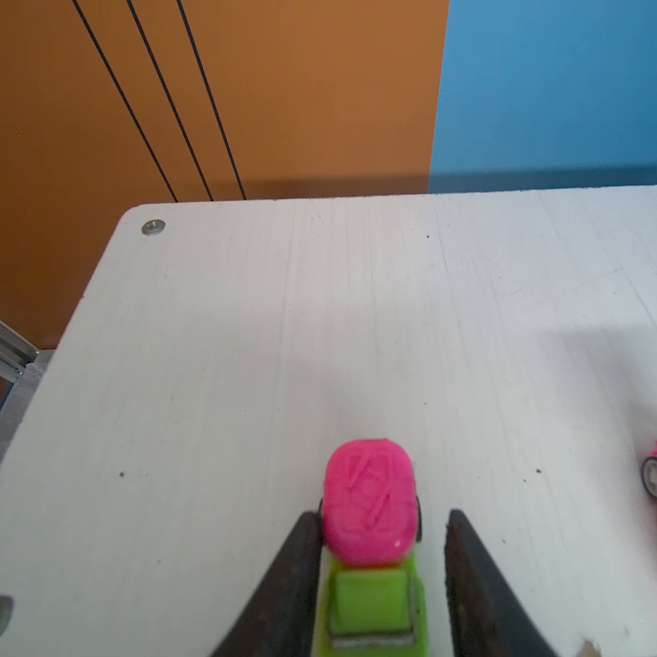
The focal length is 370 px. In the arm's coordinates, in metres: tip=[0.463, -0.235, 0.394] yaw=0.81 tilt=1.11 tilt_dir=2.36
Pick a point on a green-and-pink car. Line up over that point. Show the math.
Green-and-pink car: at (370, 546)
Spot straight below the gripper: (379, 534)
Error right in the image ≈ -0.003 m
Error up in the image ≈ -0.003 m
Image right, in the arm's axes = (cos(yaw), sin(yaw)) = (cos(0.81), sin(0.81)) = (0.689, 0.724)
Image up, in the arm's axes = (-sin(yaw), cos(yaw)) = (-0.724, 0.689)
Move = error right * image right + error up * image up = -0.003 * (0.689, 0.724) + (-0.003) * (-0.724, 0.689) = (0.000, -0.004) m
Target = tip + move = (0.463, -0.235) + (0.000, -0.004) = (0.463, -0.239) m
Length of the move = sqrt(0.000^2 + (-0.004)^2) = 0.004 m
Already lined up (within 0.02 m)? 0.004 < 0.02, so yes
